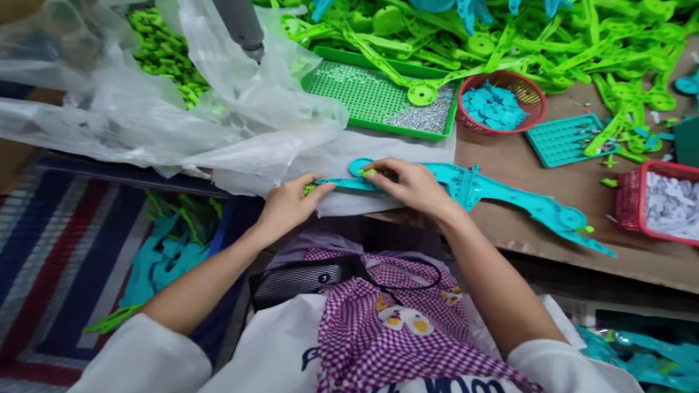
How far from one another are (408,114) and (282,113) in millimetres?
208

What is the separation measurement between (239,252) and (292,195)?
10.7 cm

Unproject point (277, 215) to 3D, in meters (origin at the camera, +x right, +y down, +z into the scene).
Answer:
(-0.089, 0.031, 0.352)

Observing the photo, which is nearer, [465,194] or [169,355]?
[169,355]

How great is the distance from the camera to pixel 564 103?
18.46 inches

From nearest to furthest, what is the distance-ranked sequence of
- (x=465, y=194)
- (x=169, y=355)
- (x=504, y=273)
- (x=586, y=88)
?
(x=169, y=355)
(x=504, y=273)
(x=465, y=194)
(x=586, y=88)

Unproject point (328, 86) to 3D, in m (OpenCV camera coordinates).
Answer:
(-0.034, -0.234, 0.439)

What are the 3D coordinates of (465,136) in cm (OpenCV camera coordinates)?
(18.7, -12.9, 44.4)

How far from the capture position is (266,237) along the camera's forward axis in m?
0.348

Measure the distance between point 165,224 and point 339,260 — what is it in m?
0.796

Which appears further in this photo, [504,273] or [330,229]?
[330,229]

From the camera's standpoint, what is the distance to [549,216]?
0.421 meters

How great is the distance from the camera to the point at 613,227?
435 millimetres

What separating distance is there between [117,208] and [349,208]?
3.748ft

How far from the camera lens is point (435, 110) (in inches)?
17.15

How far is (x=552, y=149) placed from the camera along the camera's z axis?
0.443m

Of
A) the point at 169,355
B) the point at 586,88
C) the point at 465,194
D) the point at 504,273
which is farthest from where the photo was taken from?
the point at 586,88

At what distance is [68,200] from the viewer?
2.954 ft

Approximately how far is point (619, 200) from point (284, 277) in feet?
1.837

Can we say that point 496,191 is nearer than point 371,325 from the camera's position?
No

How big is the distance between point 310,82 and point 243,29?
0.584 ft

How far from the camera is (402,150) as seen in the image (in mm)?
441

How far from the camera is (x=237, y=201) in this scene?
27.39 inches
